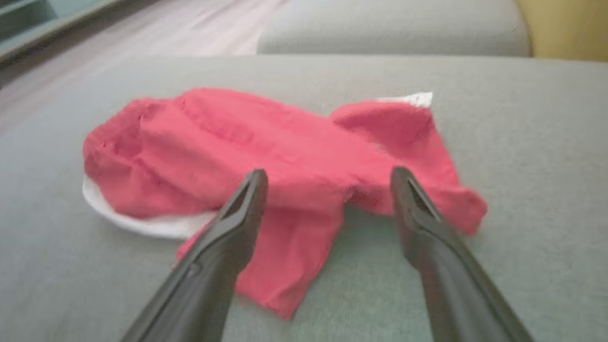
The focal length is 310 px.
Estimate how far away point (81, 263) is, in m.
0.241
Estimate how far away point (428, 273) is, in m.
0.075
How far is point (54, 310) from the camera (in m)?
0.219
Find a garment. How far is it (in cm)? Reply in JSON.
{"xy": [173, 152], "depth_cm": 22.9}
